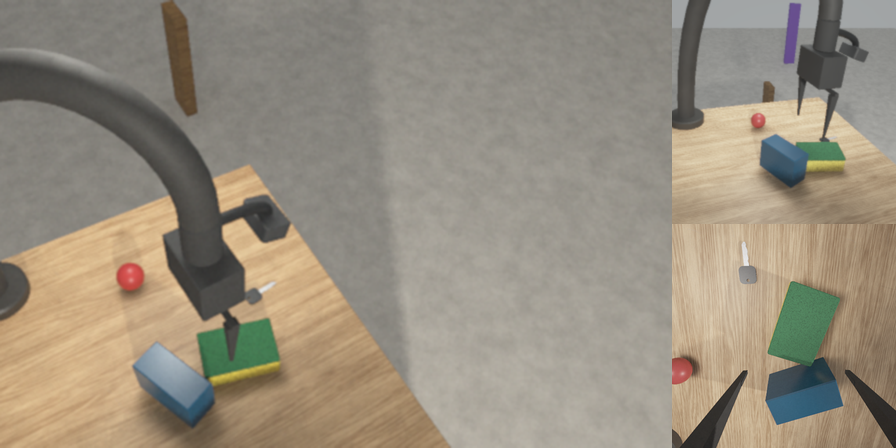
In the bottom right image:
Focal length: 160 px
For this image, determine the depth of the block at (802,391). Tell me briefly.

The block at (802,391) sits 199 mm from the camera.

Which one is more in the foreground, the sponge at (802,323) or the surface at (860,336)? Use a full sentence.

Comparing the sponge at (802,323) and the surface at (860,336), the smaller distance from the camera belongs to the sponge at (802,323).

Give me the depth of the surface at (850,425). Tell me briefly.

The depth of the surface at (850,425) is 304 mm.

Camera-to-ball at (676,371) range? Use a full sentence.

Seen from the camera, the ball at (676,371) lies at a depth of 225 mm.

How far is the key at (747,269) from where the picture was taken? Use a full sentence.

The distance between the lens and the key at (747,269) is 215 mm.

